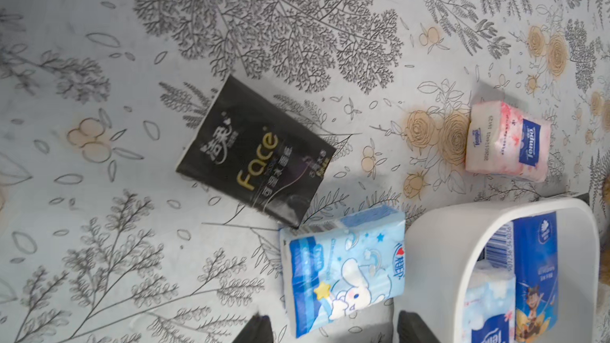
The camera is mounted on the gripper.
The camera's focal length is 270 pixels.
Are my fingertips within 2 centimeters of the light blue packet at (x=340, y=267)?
no
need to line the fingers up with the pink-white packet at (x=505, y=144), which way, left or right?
right
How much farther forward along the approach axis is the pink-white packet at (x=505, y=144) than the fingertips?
12.7 centimeters
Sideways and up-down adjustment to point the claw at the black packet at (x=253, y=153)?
left 3.5 centimeters; up 4.1 centimeters
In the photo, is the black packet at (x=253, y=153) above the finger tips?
yes
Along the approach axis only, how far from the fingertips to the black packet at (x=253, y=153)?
5.1 centimeters
